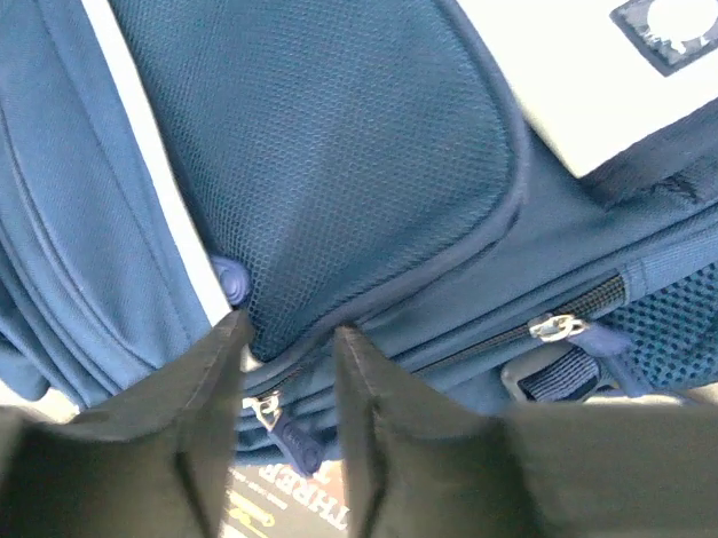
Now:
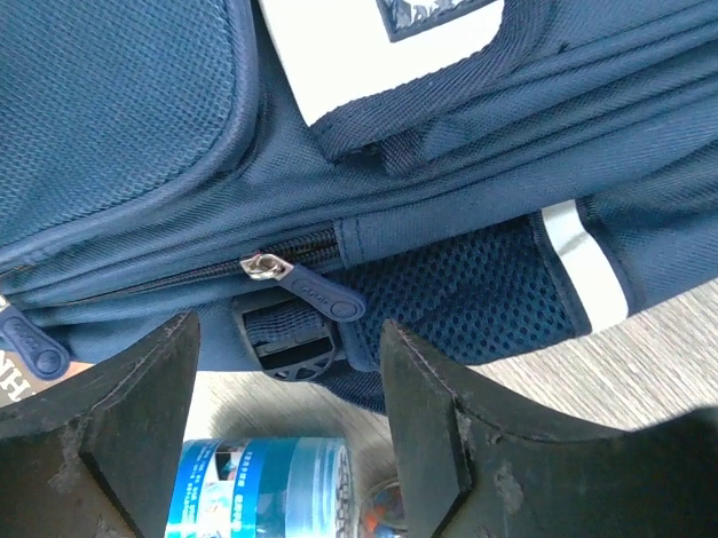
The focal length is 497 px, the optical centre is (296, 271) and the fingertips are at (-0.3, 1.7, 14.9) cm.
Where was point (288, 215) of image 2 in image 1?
[574, 272]
